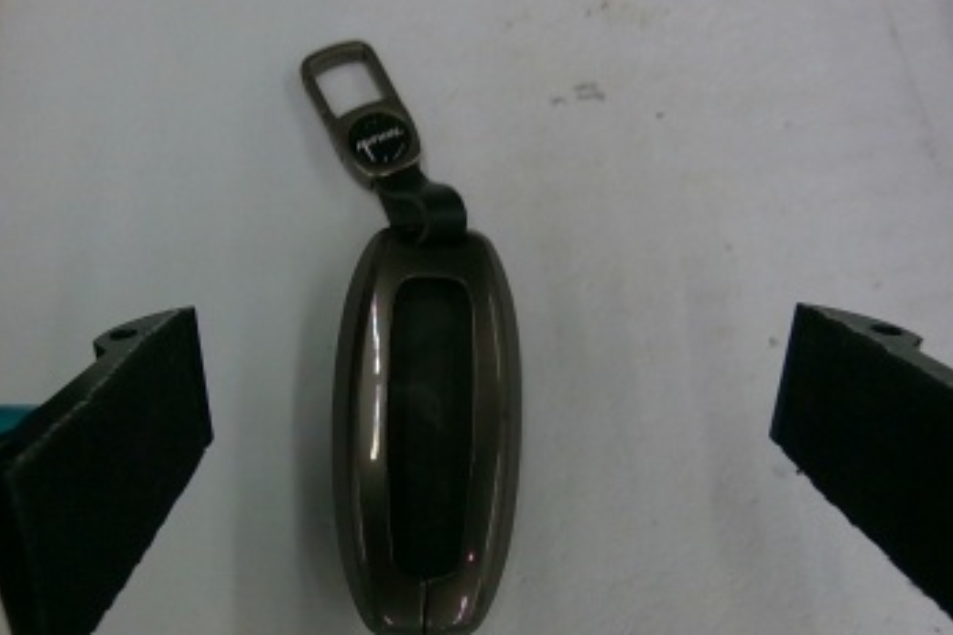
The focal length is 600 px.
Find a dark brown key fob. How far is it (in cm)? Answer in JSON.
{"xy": [427, 430], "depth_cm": 12.8}
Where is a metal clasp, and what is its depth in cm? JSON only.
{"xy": [361, 111], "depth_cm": 15.8}
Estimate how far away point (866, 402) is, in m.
0.08
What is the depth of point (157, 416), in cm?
8.0
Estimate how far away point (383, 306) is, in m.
0.13
